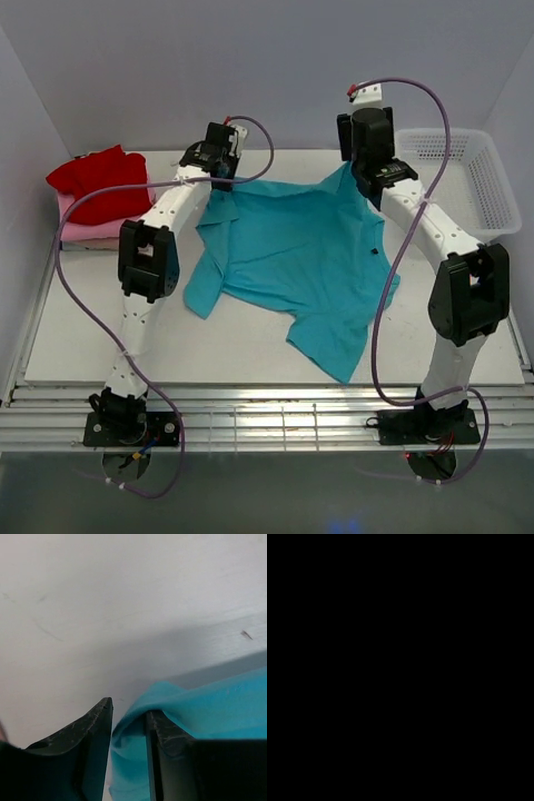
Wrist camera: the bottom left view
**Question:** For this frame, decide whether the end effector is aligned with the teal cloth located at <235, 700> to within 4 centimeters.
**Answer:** Nope

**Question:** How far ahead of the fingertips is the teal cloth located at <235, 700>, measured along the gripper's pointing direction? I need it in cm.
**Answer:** Approx. 1.3 centimeters.

